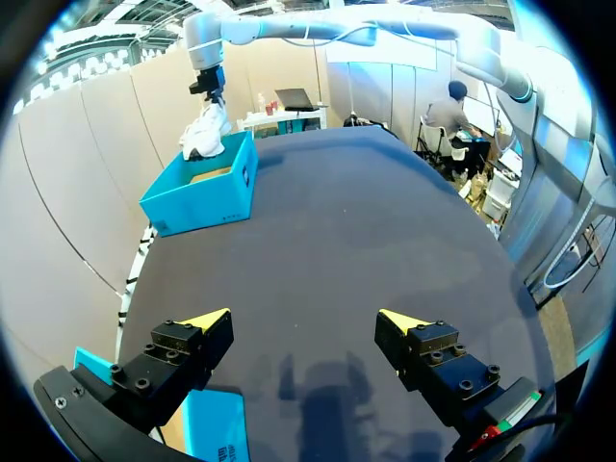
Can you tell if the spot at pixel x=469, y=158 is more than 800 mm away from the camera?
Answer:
yes
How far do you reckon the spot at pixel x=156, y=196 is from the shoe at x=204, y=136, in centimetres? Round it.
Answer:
20 cm
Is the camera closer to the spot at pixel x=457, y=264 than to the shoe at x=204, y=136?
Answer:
yes
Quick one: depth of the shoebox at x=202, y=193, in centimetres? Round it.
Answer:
44 cm
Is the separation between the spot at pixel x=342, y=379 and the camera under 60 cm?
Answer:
yes
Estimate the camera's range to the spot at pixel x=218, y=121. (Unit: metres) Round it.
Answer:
0.45 m
